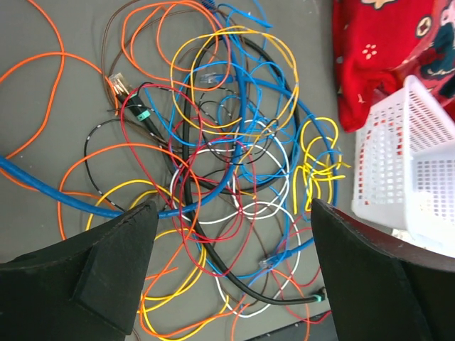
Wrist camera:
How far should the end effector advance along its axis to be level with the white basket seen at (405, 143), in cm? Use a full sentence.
The axial distance from the jaws to the white basket seen at (405, 143) is 20.9 centimeters.
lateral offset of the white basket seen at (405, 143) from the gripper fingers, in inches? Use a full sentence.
For the fingers to line up with the white basket seen at (405, 143), the hand should shift 9.9 inches right.
